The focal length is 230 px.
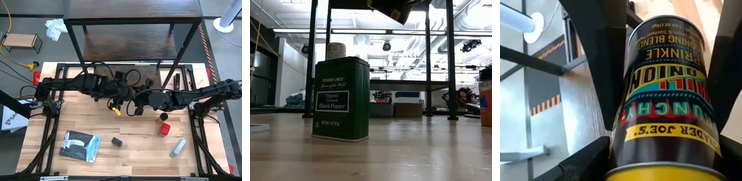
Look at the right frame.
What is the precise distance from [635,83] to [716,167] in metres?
0.045

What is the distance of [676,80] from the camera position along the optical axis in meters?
0.088

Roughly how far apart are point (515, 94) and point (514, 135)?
416 mm

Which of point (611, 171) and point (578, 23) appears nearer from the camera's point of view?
point (611, 171)

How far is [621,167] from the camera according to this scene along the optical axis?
0.226ft

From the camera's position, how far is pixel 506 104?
2.452m

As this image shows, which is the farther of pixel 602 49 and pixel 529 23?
pixel 529 23

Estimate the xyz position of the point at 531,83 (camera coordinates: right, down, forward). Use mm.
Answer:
(-828, -59, 2235)

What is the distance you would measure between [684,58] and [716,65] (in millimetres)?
14

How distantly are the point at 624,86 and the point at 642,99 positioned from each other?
1.9cm

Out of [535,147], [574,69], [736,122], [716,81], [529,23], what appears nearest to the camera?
[716,81]

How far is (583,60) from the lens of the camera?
427mm

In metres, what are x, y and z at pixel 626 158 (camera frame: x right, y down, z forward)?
(0.002, 0.021, 0.071)

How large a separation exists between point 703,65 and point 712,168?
0.053 metres

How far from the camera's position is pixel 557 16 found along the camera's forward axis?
7.133ft

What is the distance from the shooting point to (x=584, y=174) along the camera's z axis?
0.068 m

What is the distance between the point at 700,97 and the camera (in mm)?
86

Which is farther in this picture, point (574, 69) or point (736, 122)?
point (574, 69)

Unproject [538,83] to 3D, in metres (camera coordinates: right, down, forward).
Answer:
(-0.746, -0.064, 2.167)

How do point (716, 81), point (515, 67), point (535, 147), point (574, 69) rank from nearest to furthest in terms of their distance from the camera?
point (716, 81) < point (574, 69) < point (535, 147) < point (515, 67)

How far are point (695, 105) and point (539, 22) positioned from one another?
2463 mm

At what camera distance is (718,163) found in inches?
2.82

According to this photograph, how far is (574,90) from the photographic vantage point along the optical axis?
1.395ft
